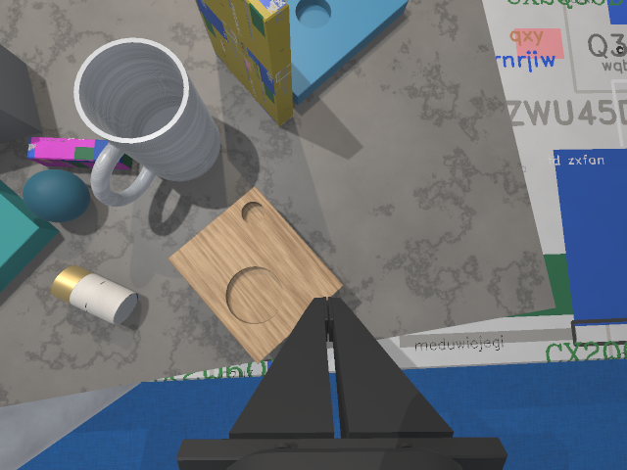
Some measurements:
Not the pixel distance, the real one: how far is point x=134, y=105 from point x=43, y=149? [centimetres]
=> 7.8 centimetres
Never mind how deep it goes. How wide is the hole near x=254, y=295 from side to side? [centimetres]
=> 3.9 centimetres
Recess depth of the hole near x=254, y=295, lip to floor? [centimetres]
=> 0.5 centimetres
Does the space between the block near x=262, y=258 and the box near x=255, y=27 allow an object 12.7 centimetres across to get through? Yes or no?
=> No
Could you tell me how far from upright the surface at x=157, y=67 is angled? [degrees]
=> 0 deg
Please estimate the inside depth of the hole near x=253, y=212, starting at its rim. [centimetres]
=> 0.7 centimetres
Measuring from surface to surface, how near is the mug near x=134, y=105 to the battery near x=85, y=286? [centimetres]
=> 5.7 centimetres
